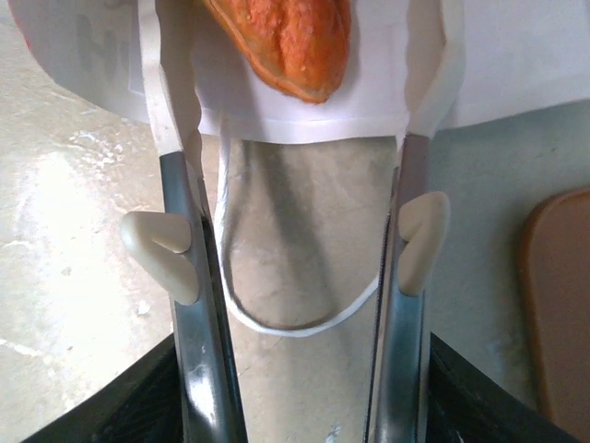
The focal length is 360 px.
> What distance is the loop handle at [277, 331] from the camera at? Roughly is fine.
Its depth is about 167 mm.
> Is the spot at [166, 151] more in the foreground than the spot at [406, 30]? (yes/no)
yes
> farther from camera: the spot at [65, 353] or the spot at [525, 277]?
The spot at [525, 277], by depth.
> Can you tell how far the spot at [297, 282] is from the camera? Roughly is fine.
The depth is 168 mm.
> Depth of the spot at [64, 397] from the viewer? Roughly is fine.
Roughly 151 mm from the viewpoint.
